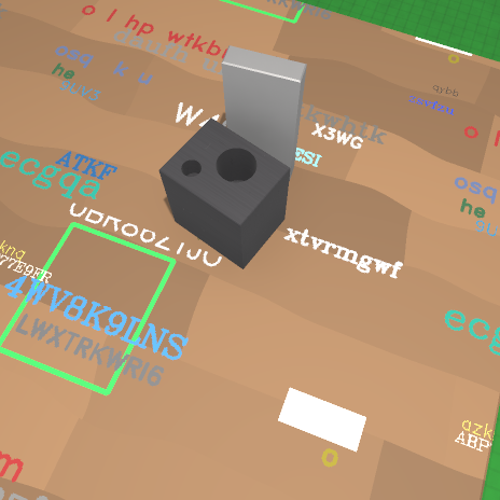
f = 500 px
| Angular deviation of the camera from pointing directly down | 24° |
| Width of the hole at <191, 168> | 1.2 centimeters |
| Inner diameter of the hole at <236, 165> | 2.5 centimeters |
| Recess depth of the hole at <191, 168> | 1.4 centimeters |
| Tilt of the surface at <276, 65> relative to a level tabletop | 0° |
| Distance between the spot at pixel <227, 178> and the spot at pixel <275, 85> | 7.3 centimeters |
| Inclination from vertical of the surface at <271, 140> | 0° |
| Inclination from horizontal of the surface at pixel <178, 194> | 90° |
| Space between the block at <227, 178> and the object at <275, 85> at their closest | 1.1 centimeters |
